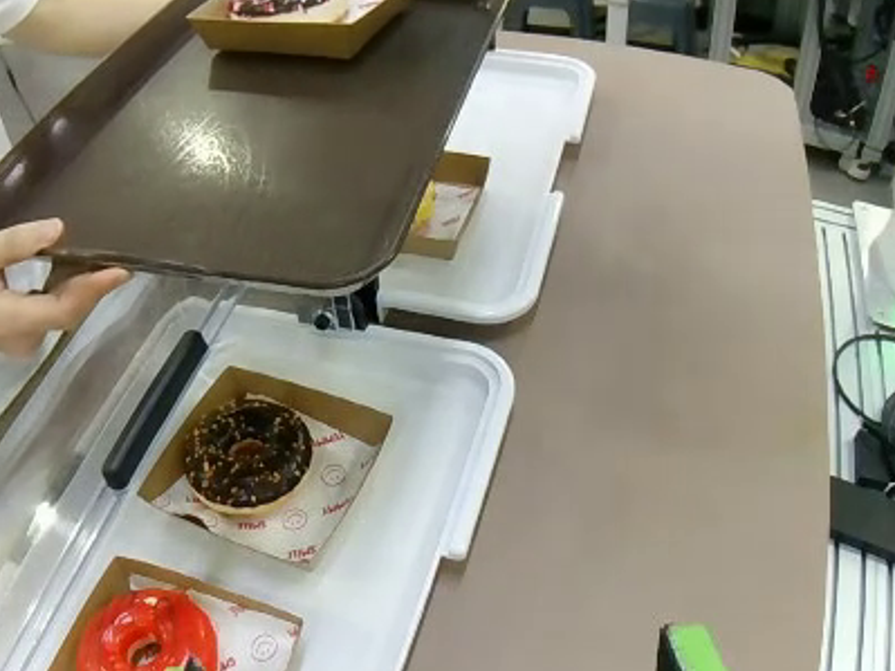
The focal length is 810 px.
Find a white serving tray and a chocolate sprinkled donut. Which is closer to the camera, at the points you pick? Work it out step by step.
White serving tray: at (526, 111), depth ≈ 84.5 cm
Chocolate sprinkled donut: at (252, 449), depth ≈ 57.1 cm
Compare the depths: 57.1 < 84.5
Answer: chocolate sprinkled donut
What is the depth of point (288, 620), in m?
0.506
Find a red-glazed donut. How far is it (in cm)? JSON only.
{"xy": [151, 629], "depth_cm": 48.7}
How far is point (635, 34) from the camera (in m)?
2.179
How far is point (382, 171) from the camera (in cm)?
45.8
